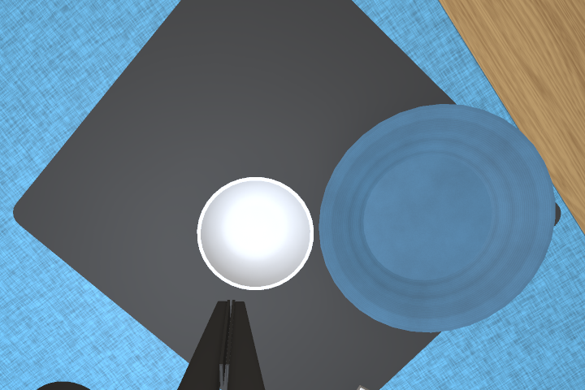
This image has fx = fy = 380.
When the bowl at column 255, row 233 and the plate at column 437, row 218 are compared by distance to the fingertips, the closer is the bowl.
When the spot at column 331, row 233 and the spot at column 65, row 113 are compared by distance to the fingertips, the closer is the spot at column 331, row 233.
